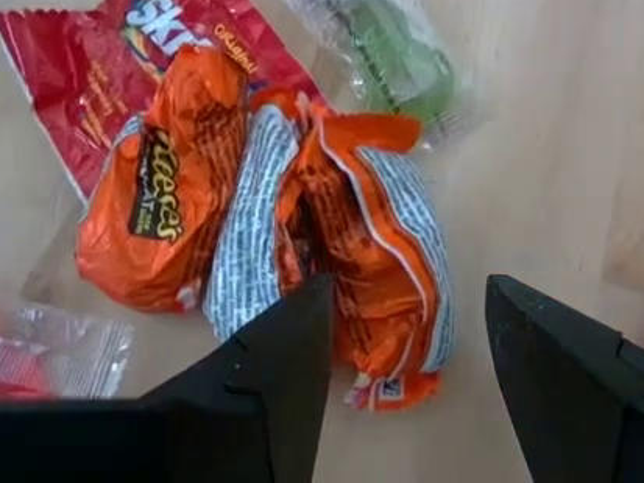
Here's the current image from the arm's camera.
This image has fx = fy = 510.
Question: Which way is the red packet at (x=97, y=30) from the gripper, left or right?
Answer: Left.

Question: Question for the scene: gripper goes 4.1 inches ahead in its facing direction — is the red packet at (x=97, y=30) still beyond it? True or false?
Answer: False.

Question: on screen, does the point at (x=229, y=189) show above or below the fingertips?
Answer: Above.

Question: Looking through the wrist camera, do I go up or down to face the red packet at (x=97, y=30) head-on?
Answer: Up.

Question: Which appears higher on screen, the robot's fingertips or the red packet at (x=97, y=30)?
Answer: The red packet at (x=97, y=30).

